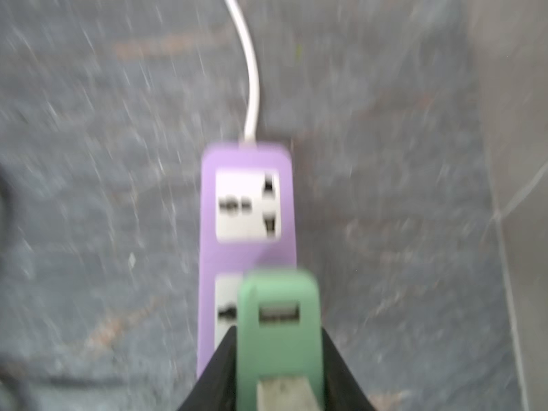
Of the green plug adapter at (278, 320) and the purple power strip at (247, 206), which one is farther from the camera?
The purple power strip.
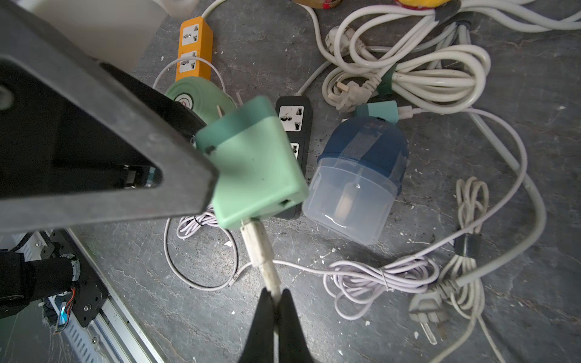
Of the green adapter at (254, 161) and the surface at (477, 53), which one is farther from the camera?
The surface at (477, 53).
